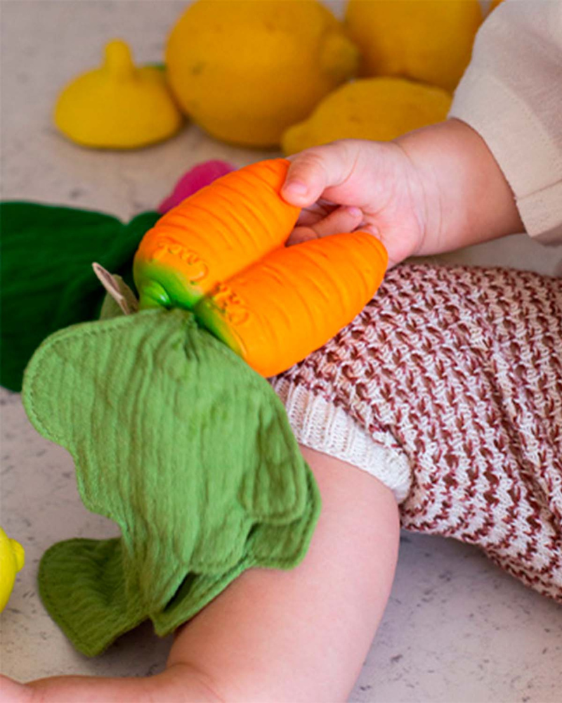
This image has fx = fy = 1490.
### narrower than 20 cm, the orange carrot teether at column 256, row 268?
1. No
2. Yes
2

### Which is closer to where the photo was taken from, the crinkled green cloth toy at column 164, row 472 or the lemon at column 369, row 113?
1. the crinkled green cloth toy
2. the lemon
1

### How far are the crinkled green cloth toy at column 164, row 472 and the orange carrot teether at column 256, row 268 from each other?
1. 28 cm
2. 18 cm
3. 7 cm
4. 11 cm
3

